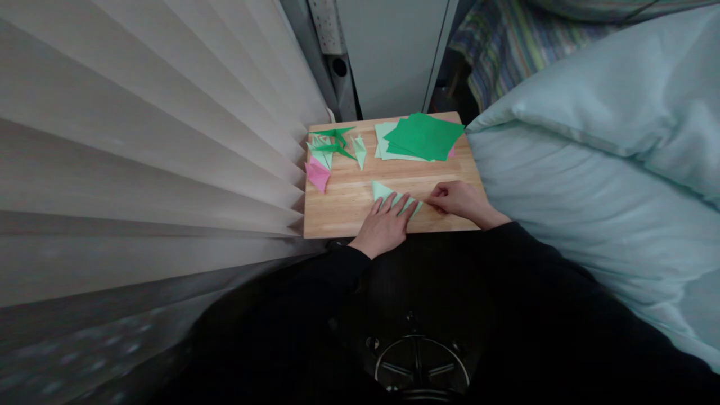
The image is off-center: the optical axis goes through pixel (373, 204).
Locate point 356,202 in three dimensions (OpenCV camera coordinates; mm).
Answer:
(-39, -7, 401)

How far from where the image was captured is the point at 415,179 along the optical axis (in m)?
0.411

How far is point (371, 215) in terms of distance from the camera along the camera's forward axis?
0.365 metres

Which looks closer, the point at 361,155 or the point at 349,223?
the point at 349,223

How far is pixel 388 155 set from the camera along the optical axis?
1.428 ft

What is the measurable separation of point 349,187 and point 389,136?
20.5 cm

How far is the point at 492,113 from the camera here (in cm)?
37.5

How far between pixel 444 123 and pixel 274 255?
56.8 centimetres

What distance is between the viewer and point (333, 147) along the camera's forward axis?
0.434 meters

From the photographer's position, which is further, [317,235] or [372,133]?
[372,133]

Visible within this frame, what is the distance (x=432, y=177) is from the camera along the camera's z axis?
0.409 meters

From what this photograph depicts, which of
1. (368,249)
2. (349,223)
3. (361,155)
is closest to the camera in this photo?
(368,249)

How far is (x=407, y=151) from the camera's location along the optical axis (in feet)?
1.429

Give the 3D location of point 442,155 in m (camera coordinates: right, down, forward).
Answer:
(0.164, -0.155, 0.426)

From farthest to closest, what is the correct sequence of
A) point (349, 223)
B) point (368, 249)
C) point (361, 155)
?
point (361, 155) > point (349, 223) > point (368, 249)

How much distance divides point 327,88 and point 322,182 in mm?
603

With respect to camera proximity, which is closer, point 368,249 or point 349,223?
point 368,249

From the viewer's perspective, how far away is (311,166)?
0.402 m

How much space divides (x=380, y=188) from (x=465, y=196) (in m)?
0.177

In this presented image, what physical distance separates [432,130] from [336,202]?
1.116ft

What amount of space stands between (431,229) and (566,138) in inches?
12.31

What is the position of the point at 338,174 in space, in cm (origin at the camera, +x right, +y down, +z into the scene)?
(-8.6, -9.8, 43.1)

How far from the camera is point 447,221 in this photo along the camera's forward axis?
364 mm
